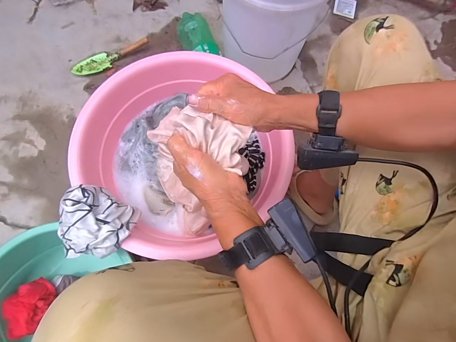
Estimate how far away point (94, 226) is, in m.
0.436
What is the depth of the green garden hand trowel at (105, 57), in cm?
82.0
